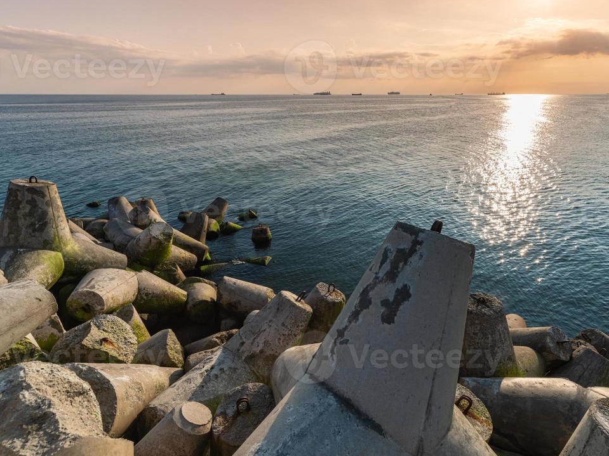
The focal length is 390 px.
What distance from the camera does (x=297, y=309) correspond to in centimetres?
720

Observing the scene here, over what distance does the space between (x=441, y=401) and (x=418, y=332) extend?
0.69 m

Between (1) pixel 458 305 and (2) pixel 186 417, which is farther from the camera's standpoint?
(2) pixel 186 417

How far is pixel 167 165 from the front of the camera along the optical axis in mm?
38783

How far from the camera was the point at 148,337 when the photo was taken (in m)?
9.93

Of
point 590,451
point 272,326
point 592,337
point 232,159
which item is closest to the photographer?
point 590,451

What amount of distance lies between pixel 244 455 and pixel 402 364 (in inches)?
58.9

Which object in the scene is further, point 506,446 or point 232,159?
point 232,159

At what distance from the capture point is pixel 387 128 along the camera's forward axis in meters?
67.8

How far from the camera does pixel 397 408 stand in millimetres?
3297

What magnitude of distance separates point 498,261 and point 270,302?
12.7m

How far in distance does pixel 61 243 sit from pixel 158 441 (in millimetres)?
8295

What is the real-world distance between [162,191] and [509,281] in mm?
24183

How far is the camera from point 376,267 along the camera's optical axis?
12.3 feet

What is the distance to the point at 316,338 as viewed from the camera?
793 cm

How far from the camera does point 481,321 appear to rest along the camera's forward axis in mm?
7183

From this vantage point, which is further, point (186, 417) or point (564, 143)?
point (564, 143)

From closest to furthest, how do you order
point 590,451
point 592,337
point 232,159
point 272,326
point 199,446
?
point 590,451 → point 199,446 → point 272,326 → point 592,337 → point 232,159

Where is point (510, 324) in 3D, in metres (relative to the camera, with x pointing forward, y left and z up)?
(10.10, -5.74, -2.68)

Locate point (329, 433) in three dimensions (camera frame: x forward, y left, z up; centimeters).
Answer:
(316, -22, -168)

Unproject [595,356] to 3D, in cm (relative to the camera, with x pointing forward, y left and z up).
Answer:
(848, -703, -309)

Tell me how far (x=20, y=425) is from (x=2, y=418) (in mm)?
147

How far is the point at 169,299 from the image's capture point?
40.1 feet
